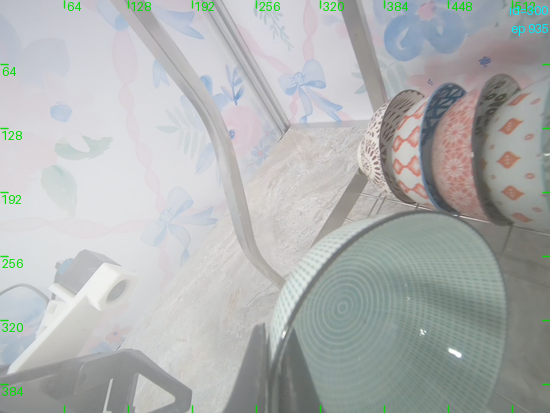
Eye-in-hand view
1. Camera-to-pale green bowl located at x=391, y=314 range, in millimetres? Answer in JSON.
{"value_mm": 126}
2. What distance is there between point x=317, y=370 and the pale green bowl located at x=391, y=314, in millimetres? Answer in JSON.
{"value_mm": 49}
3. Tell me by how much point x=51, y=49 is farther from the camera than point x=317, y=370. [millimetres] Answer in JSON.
{"value_mm": 265}
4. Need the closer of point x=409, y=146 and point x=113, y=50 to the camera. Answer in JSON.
{"value": "point x=409, y=146"}
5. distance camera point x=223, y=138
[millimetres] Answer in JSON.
{"value_mm": 185}
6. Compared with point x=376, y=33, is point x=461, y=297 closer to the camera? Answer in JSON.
{"value": true}
